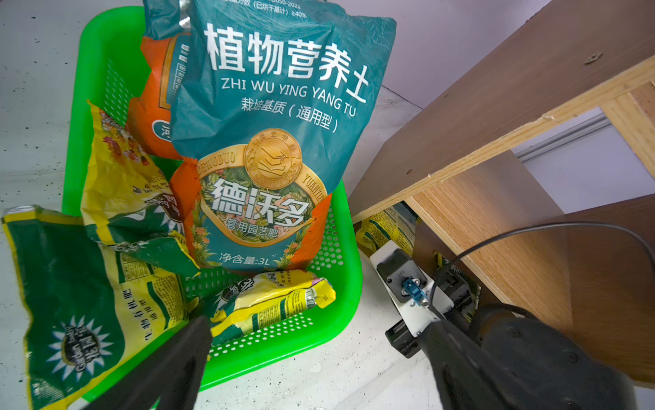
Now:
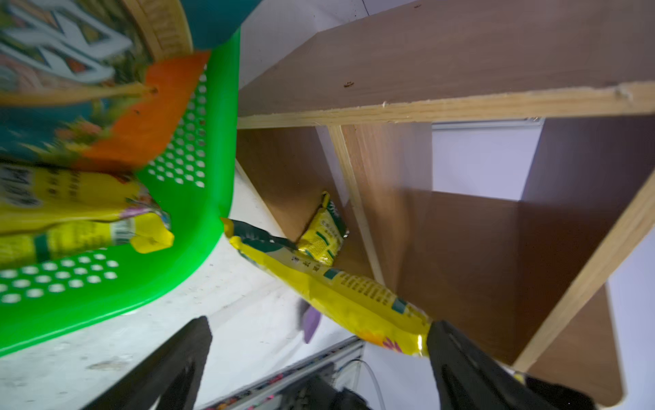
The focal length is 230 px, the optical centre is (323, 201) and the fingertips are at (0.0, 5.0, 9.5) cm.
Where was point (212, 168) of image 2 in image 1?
[345, 250]
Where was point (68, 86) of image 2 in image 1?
[290, 229]
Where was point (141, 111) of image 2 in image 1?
[311, 230]
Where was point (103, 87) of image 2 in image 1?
[300, 225]
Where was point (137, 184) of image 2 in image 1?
[310, 272]
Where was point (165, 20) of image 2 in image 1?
[317, 189]
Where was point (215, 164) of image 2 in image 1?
[346, 247]
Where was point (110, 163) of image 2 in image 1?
[299, 262]
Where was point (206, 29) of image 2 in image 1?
[331, 186]
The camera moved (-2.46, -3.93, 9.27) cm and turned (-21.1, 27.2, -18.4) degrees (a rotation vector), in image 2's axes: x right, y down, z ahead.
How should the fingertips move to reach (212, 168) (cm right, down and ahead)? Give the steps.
Match in image 1: (345, 250)
Lens distortion: small, but non-square pixels can throw off triangulation
Estimated depth ~ 18.2 cm
Right of the camera ~ -8.8 cm
Down from the camera ~ -2.4 cm
From the fingertips = (right, down, depth) - fingertips = (-8.8, -2.4, 18.2) - (0.0, 5.0, 9.5) = (-8.8, -7.4, 8.7) cm
Would closing now pinch that exact spot? no
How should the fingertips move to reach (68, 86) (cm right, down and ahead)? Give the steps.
Match in image 1: (290, 229)
Lens distortion: small
With the camera's turn undone = (290, 229) rotated by (21.1, -27.2, 18.4) degrees = (163, 103)
Disparity in x = 163 - 68 = 95 px
Pixels from centre = 163 - 323 = -160 px
Depth = (focal length * move right - pixels from centre * move ahead) / disparity = (230 * (-2.46) - (-160) * 9.27) / 95 = (-565.8 - (-1483.2)) / 95 = 917.4 / 95 = 9.7 cm
Right of the camera ~ -10.9 cm
Down from the camera ~ -4.5 cm
From the fingertips = (right, down, depth) - fingertips = (-10.9, -4.5, 9.7) - (0.0, 5.0, 9.5) = (-10.9, -9.5, 0.2) cm
Would closing now pinch that exact spot? no
